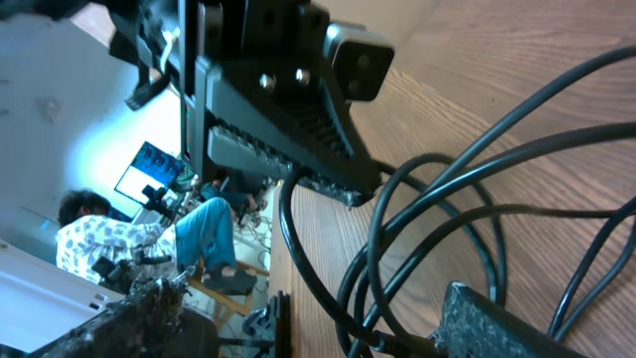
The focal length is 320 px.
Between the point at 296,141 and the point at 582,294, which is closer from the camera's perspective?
the point at 296,141

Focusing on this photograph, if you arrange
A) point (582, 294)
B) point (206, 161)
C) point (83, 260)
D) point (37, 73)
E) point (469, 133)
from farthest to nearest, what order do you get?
point (37, 73) > point (83, 260) > point (469, 133) > point (582, 294) > point (206, 161)

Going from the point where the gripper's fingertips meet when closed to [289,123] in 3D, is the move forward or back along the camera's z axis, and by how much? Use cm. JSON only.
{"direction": "forward", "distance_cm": 3.9}

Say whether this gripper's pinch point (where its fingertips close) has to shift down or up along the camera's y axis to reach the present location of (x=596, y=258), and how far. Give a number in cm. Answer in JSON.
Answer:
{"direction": "down", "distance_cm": 1.9}

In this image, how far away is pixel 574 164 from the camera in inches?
10.34

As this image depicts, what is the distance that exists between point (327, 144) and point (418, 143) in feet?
1.142

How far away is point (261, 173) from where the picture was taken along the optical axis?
0.147m

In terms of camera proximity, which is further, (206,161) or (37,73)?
(37,73)

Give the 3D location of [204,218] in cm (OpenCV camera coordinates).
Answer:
(-60.9, 22.4, 176.3)

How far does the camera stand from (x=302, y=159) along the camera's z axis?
13.2 centimetres

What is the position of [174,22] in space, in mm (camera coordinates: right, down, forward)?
(-71, -78, 161)

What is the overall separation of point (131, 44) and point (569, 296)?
33.2cm

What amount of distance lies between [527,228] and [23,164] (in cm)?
409.3

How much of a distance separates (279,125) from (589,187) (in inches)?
9.91

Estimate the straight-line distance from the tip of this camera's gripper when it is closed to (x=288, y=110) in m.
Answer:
0.084

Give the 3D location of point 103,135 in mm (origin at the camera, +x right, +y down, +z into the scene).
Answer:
(-2107, -412, 3189)

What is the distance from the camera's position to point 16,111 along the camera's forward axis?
117.64 inches

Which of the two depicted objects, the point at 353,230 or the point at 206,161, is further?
the point at 353,230

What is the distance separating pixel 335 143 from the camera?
0.141 m

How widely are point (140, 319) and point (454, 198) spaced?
1.091 ft

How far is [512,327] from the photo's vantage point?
6.5 centimetres

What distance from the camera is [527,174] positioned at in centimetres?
29.2

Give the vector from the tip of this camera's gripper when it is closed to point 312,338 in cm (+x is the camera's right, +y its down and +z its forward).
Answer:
(-0.4, 16.4, 30.1)

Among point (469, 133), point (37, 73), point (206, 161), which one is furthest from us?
point (37, 73)

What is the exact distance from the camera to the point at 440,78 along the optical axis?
1.682 ft

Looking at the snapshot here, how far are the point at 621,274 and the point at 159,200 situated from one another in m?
2.496

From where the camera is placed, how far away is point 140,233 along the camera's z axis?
1.666 m
